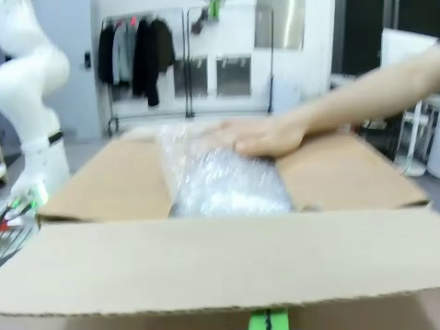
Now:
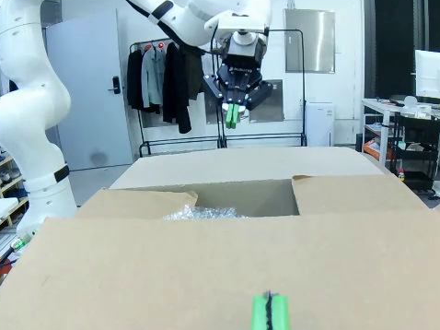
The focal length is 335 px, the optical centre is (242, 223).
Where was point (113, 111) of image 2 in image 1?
[83, 86]
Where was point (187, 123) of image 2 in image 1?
[156, 96]
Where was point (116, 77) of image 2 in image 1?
[87, 53]
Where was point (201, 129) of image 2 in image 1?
[169, 103]
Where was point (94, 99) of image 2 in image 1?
hidden
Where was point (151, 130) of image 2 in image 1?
[119, 103]
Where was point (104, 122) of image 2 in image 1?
[74, 96]
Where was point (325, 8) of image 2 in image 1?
out of view
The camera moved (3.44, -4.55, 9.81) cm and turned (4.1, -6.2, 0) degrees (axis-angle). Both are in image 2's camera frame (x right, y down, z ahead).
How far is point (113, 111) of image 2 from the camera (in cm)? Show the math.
In image 1: (83, 86)
Lens distortion: too large to triangulate
Depth: about 339.0 cm
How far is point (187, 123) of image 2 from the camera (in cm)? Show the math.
In image 1: (156, 96)
Lens distortion: too large to triangulate
Depth: about 356.2 cm
